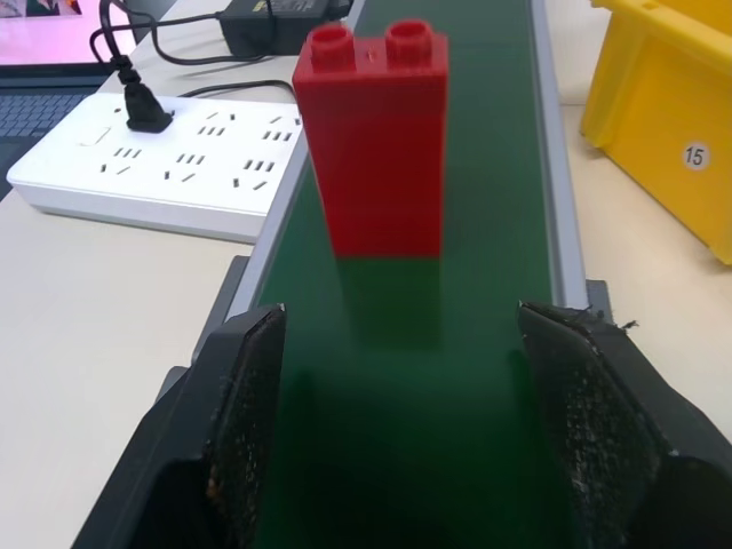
Point (637,207) is how far from the camera? Round it.
Answer: Roughly 23 cm.
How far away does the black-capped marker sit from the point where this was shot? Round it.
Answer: I can't answer that: there isn't a black-capped marker in the photo.
How far off is the red block near (376,142) from point (622,26)? Round it.
Answer: Roughly 17 cm.
